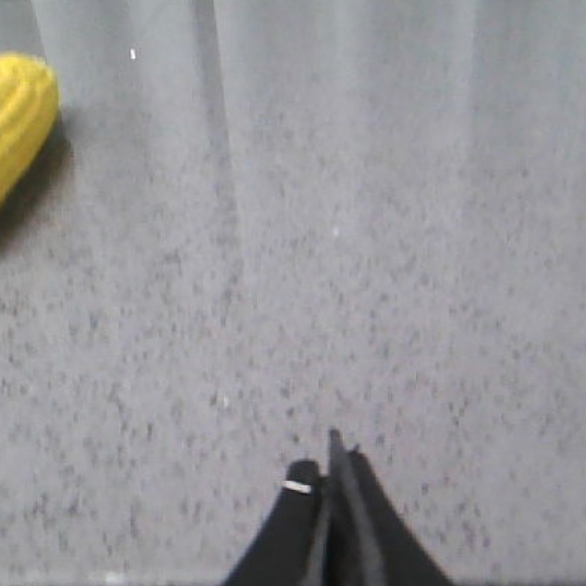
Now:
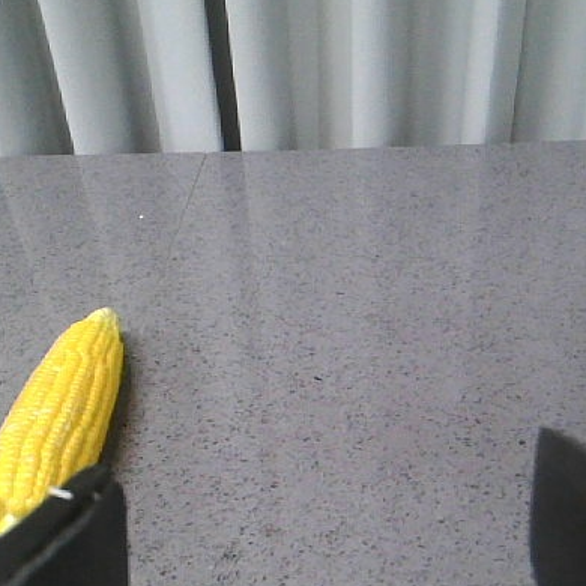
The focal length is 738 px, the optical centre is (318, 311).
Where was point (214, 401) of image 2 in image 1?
[164, 151]
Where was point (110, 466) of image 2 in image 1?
[35, 195]
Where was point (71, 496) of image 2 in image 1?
on the gripper
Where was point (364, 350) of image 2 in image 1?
[342, 116]
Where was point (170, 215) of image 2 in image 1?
[129, 31]
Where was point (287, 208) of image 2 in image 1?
[261, 26]
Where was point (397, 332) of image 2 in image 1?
[381, 103]
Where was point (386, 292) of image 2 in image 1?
[369, 77]
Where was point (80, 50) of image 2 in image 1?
out of view
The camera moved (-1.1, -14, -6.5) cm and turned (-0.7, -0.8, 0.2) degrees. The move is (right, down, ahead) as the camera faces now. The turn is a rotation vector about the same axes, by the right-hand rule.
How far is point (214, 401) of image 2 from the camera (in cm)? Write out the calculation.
Match in image 1: (164, 151)
Lens distortion: small
With the camera's turn undone = (164, 151) rotated by (0.7, 0.8, -0.2) degrees = (174, 143)
Parallax in y = 143 - 401 = -258 px
Pixels from centre = 143 - 311 = -168 px
Depth = (focal length * move down - pixels from centre * move ahead) / parallax = (738 * (-14) - (-168) * (-6.5)) / (-258) = (-10332 - 1092) / (-258) = -11424 / (-258) = 44.3 cm
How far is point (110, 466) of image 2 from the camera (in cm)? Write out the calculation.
Match in image 1: (35, 195)
Lens distortion: small
With the camera's turn undone = (35, 195) rotated by (0.7, 0.8, -0.2) degrees = (46, 187)
Parallax in y = 187 - 466 = -279 px
Pixels from centre = 187 - 311 = -124 px
Depth = (focal length * move down - pixels from centre * move ahead) / parallax = (738 * (-14) - (-124) * (-6.5)) / (-279) = (-10332 - 806) / (-279) = -11138 / (-279) = 39.9 cm
